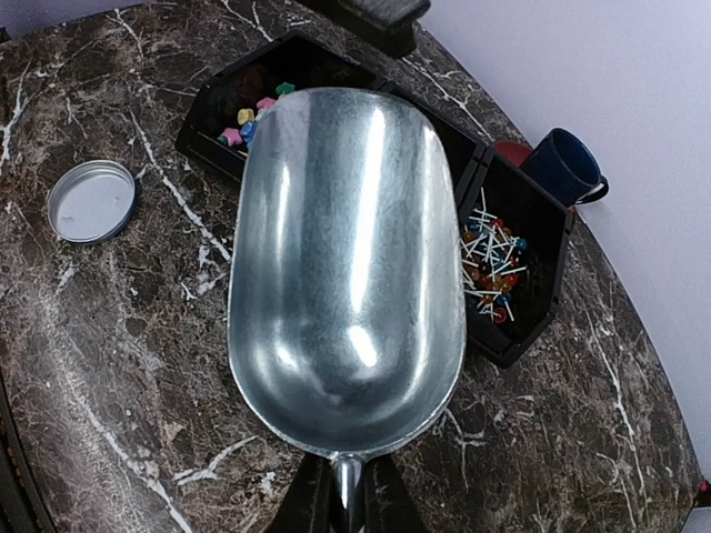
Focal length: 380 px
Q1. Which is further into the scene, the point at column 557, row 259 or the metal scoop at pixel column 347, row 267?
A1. The point at column 557, row 259.

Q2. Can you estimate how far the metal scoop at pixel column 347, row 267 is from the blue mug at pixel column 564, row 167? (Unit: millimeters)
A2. Approx. 379 mm.

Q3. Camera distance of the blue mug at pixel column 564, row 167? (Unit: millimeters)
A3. Approx. 369 mm.

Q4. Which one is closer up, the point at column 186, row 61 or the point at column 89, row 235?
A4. The point at column 89, row 235.

